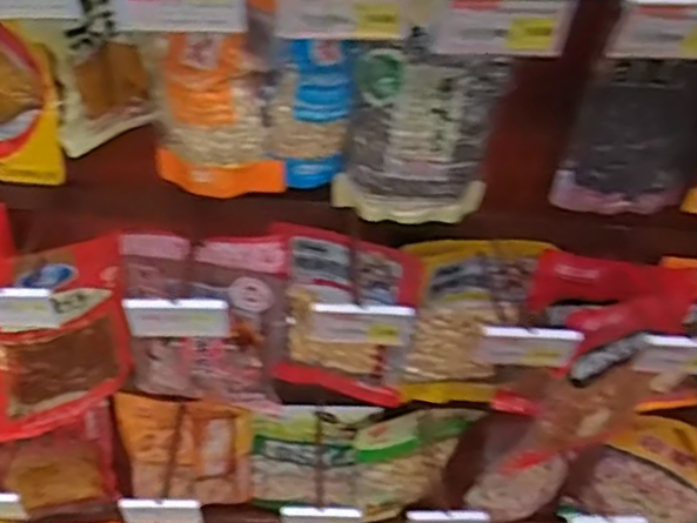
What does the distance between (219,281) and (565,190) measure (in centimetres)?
38.1

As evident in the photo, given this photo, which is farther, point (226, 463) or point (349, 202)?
point (226, 463)

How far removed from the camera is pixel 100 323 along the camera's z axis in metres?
0.820

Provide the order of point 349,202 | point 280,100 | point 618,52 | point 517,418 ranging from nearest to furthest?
1. point 618,52
2. point 280,100
3. point 349,202
4. point 517,418

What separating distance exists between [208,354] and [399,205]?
10.89 inches

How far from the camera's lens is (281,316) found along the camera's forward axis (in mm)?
893

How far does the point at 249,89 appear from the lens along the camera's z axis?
68.3 centimetres

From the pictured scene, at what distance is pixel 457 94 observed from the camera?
0.715 metres

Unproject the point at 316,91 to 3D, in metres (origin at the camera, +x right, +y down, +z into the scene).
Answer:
(-0.030, -0.155, 0.704)

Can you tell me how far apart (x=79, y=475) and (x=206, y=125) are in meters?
0.688

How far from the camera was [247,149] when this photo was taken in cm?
71.3

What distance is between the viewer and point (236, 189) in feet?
2.412

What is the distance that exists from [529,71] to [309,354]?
39.6cm

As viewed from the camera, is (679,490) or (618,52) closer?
(618,52)

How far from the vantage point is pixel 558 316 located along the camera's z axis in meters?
0.879

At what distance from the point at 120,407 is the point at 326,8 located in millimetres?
692

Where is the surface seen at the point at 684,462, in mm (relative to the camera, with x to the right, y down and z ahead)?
(465, 280, 1065)

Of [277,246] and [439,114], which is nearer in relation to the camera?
[439,114]

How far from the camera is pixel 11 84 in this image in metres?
0.688

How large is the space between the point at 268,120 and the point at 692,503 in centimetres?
84.2

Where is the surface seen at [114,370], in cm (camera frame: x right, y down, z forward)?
(-28.0, 13.1, 89.1)

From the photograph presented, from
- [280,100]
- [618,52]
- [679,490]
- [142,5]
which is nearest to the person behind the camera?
[142,5]

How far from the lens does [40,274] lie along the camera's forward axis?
2.406 ft
